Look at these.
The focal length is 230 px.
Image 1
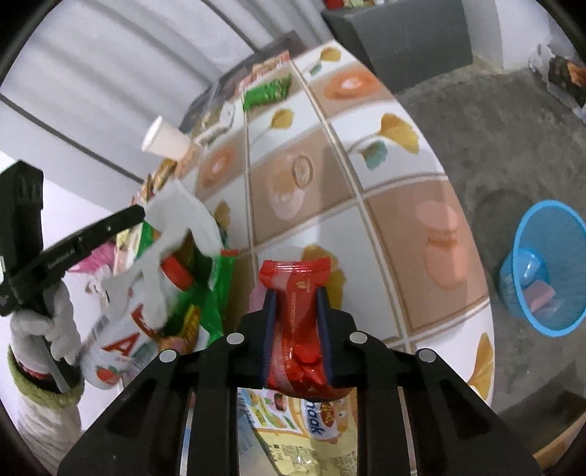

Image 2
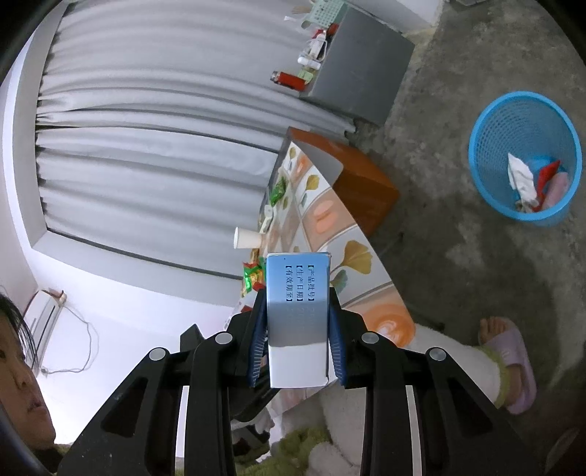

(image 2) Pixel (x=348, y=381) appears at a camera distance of 2.5 inches.
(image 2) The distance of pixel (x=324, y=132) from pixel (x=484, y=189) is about 41.7 inches.
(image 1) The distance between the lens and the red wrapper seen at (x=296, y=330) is 4.2 inches.
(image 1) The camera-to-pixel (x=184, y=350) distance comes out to 6.4 inches.
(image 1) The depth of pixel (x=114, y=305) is 5.5 inches.
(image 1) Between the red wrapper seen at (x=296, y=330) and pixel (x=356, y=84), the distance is 9.2 inches.
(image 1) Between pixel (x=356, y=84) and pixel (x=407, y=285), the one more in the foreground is pixel (x=407, y=285).
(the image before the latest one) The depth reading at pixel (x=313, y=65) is 8.8 inches.
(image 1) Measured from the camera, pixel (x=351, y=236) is 6.4 inches away.
